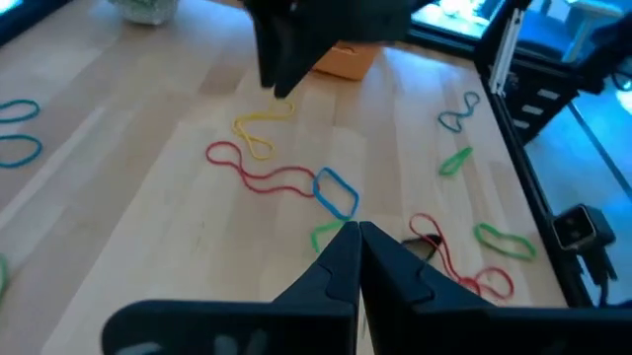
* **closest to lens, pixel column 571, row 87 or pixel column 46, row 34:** pixel column 46, row 34
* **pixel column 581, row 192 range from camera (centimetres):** 180
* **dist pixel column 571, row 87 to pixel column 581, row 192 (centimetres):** 151
